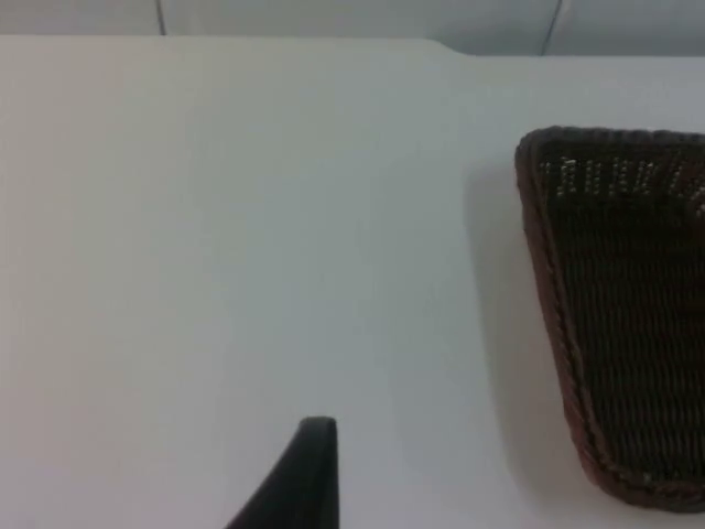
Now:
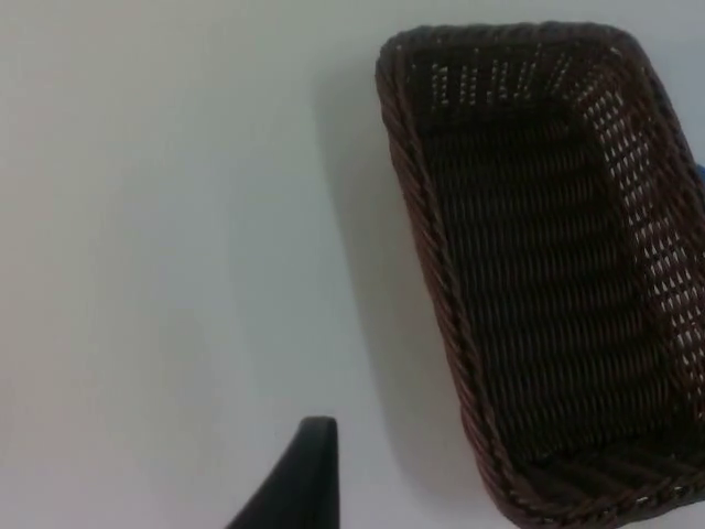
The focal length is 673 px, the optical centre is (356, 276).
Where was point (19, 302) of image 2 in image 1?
[230, 289]
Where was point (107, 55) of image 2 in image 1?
[316, 142]
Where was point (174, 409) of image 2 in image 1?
[328, 380]
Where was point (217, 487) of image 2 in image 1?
[353, 443]
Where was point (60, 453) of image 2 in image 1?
[241, 394]
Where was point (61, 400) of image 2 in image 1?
[248, 358]
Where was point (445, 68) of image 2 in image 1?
[573, 161]
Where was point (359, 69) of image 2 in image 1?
[503, 167]
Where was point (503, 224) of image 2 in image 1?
[618, 285]
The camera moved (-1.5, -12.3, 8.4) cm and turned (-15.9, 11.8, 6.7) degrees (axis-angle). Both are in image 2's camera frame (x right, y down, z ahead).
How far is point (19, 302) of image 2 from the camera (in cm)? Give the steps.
Same point in image 1: (230, 289)
Lens distortion: small
Corrected for the turn = (230, 289) rotated by (15.9, -11.8, -6.7) degrees = (62, 118)
Disparity in y = 118 - 302 = -184 px
Pixels from centre = 118 - 276 = -158 px
Depth = (focal length · move down - pixels from centre · move ahead) / disparity = (673 · (-12.3) - (-158) · 8.4) / (-184) = (-8277.9 - (-1327.2)) / (-184) = -6950.7 / (-184) = 37.8 cm
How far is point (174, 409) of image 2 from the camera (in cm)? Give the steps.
Same point in image 1: (328, 380)
Lens distortion: small
Corrected for the turn = (328, 380) rotated by (15.9, -11.8, -6.7) degrees = (188, 203)
Disparity in y = 203 - 409 = -206 px
Pixels from centre = 203 - 276 = -73 px
Depth = (focal length · move down - pixels from centre · move ahead) / disparity = (673 · (-12.3) - (-73) · 8.4) / (-206) = (-8277.9 - (-613.2)) / (-206) = -7664.7 / (-206) = 37.2 cm
